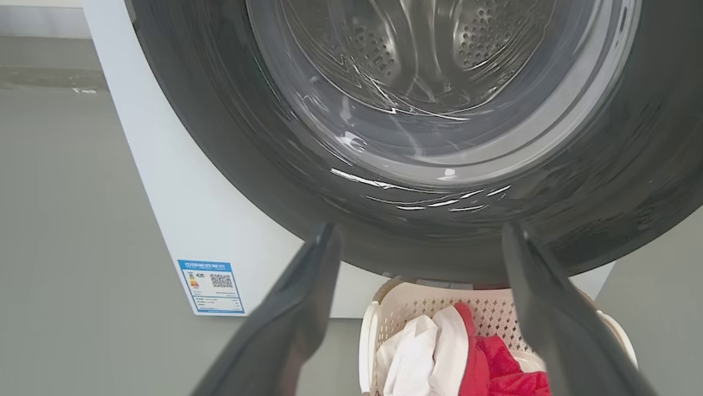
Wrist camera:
### does the point at (77, 123) exceed 410 millimeters in distance from the camera
A: Yes
B: No
A: Yes

### Which sits further from the lens, the point at (43, 183) or the point at (252, 216)?
A: the point at (252, 216)
B: the point at (43, 183)
B: the point at (43, 183)

### Depth to the point at (68, 134), please.
A: 928 millimeters
B: 1365 millimeters
A: 928 millimeters

### Please report the distance between the lens and the point at (202, 281).
A: 2586 millimeters
B: 557 millimeters
C: 258 millimeters
D: 1200 millimeters
B: 557 millimeters

